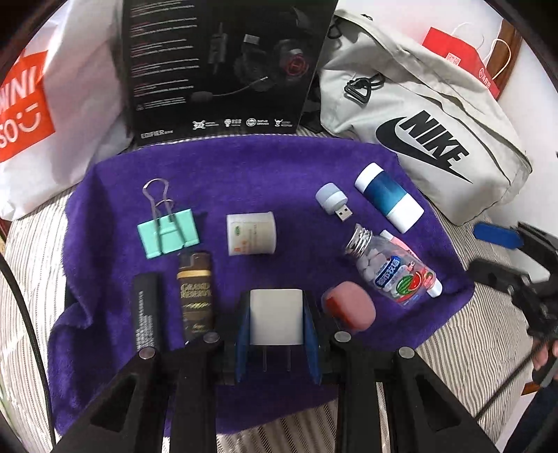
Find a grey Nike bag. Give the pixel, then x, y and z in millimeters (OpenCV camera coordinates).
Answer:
(425,139), at (180, -123, 189)

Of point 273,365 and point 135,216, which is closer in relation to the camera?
point 273,365

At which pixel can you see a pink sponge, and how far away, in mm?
(349,310), 115 mm

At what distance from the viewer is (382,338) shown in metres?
0.137

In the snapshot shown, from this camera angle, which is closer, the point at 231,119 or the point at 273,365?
the point at 273,365

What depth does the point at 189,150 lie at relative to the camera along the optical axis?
16.5cm

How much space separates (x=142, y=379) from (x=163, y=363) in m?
0.014

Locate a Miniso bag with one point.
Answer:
(31, 105)

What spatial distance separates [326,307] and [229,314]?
6.4 cm

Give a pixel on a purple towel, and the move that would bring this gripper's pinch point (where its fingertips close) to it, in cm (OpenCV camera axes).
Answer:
(265, 167), offset (-1.0, -10.6, 6.7)

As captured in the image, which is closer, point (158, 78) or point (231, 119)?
point (158, 78)

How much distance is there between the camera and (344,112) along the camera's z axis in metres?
0.227

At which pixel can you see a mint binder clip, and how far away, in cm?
[169,232], 13.9 cm

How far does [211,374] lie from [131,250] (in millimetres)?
121

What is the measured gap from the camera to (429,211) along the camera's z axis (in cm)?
18.7

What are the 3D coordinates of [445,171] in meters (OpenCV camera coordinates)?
(0.215, -0.089, 0.198)

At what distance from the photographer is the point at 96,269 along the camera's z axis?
110 millimetres

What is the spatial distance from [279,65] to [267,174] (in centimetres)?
12.7

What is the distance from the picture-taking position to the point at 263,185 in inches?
7.61

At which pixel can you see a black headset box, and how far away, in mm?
(223, 63), 154 mm

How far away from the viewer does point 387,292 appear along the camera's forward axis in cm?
15.0

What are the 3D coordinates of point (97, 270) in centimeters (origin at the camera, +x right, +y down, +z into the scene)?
(-12.6, 2.0, 11.1)

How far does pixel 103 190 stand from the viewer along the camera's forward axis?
0.138 metres
